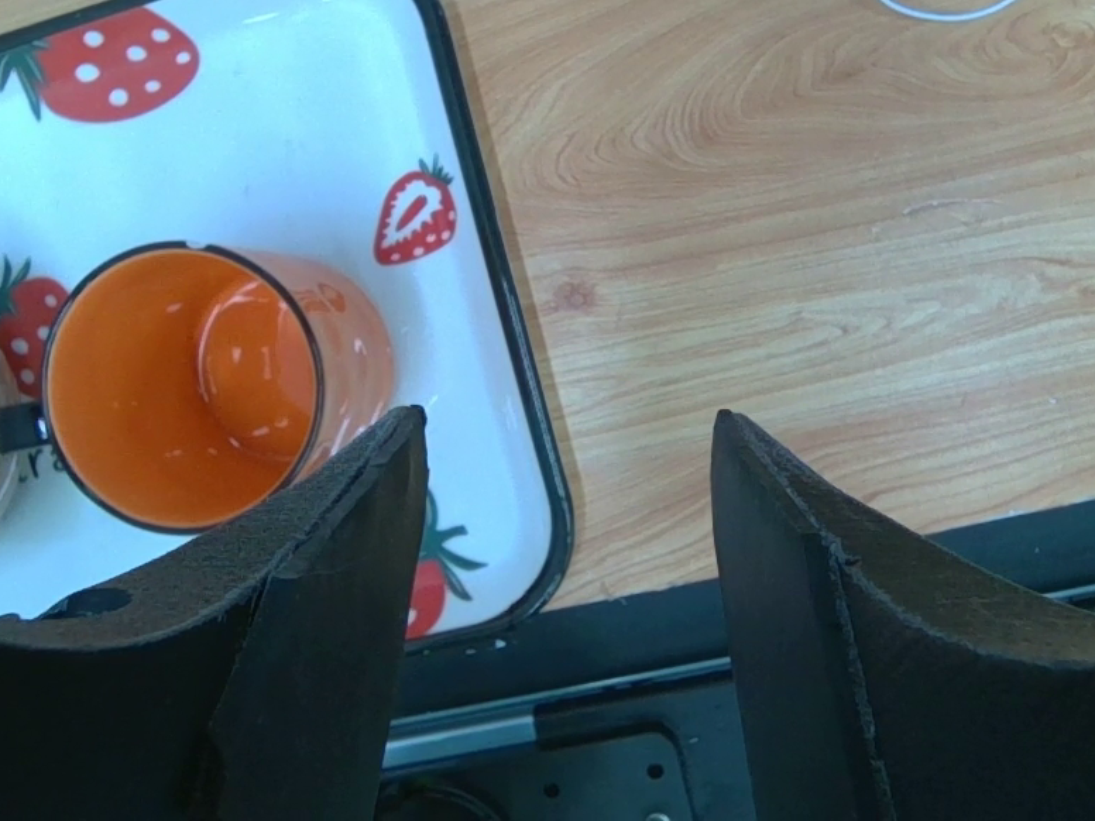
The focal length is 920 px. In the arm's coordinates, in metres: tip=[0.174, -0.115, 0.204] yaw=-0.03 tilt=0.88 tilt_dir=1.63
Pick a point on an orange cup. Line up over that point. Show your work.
Orange cup: at (218, 346)
Spot straight below the gripper: (622, 371)
Error right in the image: about -0.153 m
Error up in the image: about 0.007 m
Image right, in the arm's axes = (cos(yaw), sin(yaw)) = (cos(-0.03), sin(-0.03)) = (1.000, -0.030)
Image up, in the arm's axes = (-sin(yaw), cos(yaw)) = (0.030, 1.000)
Move = error right * image right + error up * image up = -0.153 * (1.000, -0.030) + 0.007 * (0.030, 1.000) = (-0.153, 0.012) m
Target = tip + move = (0.174, -0.115) + (-0.153, 0.012) = (0.021, -0.103) m
Length of the move = sqrt((-0.153)^2 + 0.012^2) = 0.153 m
Already lined up (within 0.02 m)? 0.153 >= 0.02, so no
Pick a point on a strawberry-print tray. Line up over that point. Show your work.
Strawberry-print tray: at (225, 110)
Spot straight below the gripper: (622, 371)
Error right in the image: about -0.154 m
Error up in the image: about 0.098 m
Image right, in the arm's axes = (cos(yaw), sin(yaw)) = (cos(-0.03), sin(-0.03)) = (1.000, -0.030)
Image up, in the arm's axes = (-sin(yaw), cos(yaw)) = (0.030, 1.000)
Move = error right * image right + error up * image up = -0.154 * (1.000, -0.030) + 0.098 * (0.030, 1.000) = (-0.151, 0.103) m
Target = tip + move = (0.174, -0.115) + (-0.151, 0.103) = (0.023, -0.012) m
Length of the move = sqrt((-0.151)^2 + 0.103^2) = 0.183 m
Already lined up (within 0.02 m)? 0.183 >= 0.02, so no
